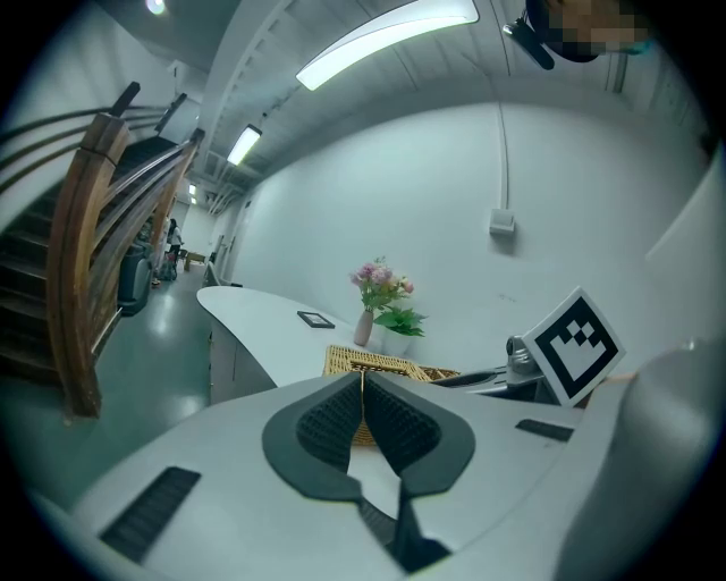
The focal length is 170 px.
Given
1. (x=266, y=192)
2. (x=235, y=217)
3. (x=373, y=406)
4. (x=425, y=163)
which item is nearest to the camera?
(x=373, y=406)

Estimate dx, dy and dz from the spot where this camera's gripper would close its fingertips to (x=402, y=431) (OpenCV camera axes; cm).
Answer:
(1.2, 1.7, -4.1)

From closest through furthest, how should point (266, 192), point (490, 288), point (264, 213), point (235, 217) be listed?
1. point (490, 288)
2. point (264, 213)
3. point (266, 192)
4. point (235, 217)

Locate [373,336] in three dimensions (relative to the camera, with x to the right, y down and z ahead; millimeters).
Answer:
(48, 199, 713)

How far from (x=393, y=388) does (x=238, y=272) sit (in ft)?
9.41

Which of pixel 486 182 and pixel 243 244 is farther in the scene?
pixel 243 244

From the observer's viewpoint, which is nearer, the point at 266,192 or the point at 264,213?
the point at 264,213

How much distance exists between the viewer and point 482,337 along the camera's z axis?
52.9 centimetres

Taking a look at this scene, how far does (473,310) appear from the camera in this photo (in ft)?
1.86

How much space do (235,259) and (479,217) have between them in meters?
3.33

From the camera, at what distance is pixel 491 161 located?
22.75 inches

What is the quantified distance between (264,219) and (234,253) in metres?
1.30

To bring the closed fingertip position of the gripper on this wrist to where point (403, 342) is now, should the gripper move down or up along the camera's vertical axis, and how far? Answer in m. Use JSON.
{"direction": "down", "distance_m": 0.130}

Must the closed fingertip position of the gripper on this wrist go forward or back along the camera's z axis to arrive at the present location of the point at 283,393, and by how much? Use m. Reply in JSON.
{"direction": "back", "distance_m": 0.036}

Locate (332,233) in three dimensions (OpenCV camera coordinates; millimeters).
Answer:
(-197, -377, 1104)

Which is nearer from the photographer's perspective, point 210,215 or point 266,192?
point 266,192

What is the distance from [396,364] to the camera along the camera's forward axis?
307 mm

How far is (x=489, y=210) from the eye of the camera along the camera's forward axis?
575 mm

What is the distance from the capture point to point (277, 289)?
4.578 ft

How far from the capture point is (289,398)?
7.0 centimetres

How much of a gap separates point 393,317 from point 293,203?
162.0 centimetres

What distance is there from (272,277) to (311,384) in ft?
5.37

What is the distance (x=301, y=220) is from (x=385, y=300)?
118.2 centimetres

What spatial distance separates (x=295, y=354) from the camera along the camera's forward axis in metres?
0.41

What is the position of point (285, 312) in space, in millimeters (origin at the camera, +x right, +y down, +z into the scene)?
(-341, 102, 717)

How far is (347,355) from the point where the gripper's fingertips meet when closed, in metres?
0.20

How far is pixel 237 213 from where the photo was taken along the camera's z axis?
333.0cm
